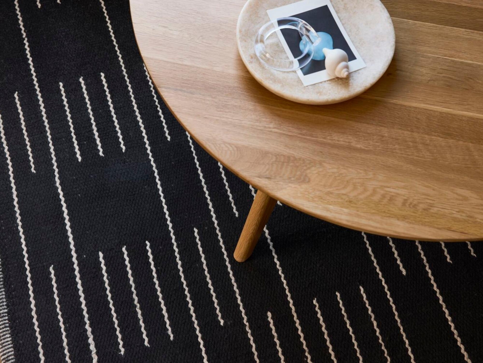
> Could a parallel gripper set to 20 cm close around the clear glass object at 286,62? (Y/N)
Y
